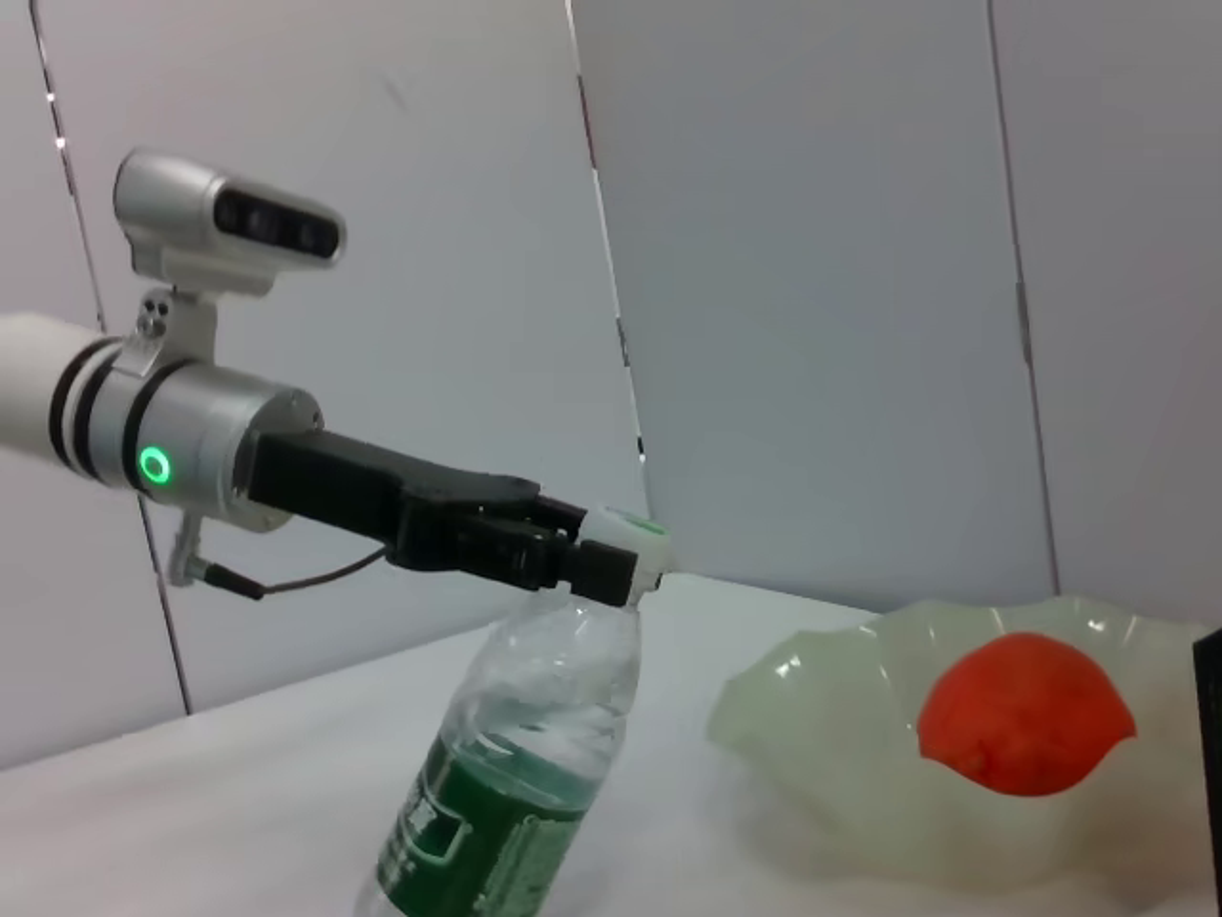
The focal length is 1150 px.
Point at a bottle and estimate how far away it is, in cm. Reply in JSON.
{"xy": [527, 744], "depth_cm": 36.8}
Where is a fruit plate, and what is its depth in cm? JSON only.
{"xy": [821, 717], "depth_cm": 55.6}
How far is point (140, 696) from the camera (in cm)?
81.1
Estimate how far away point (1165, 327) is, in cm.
60.1
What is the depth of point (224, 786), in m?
0.668
